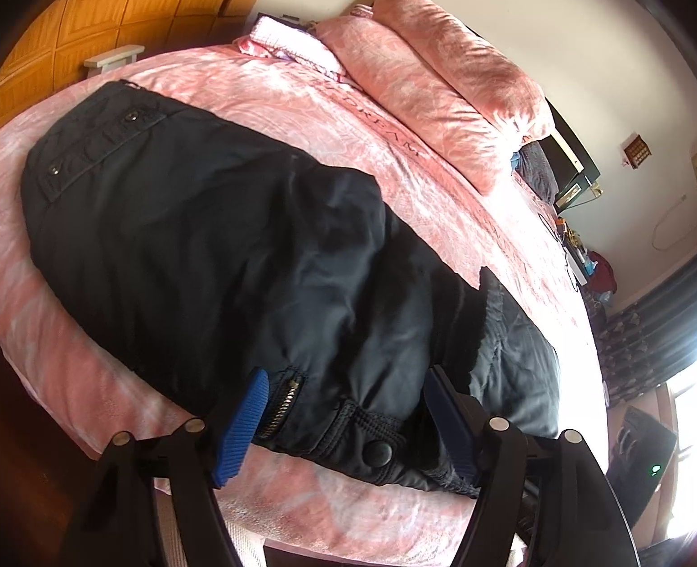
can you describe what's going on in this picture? a black garment with a zip and snap buttons is spread out on a bed with a pink cover, with long pink pillows behind it. two black gripper fingers with blue pads reach in from the bottom edge. a dark curtain and a bright window are off to the right.
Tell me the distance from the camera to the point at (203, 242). 14.8 centimeters
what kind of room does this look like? it looks like a bedroom with pale walls and a dark curtain by a window.
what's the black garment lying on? the pink bed cover
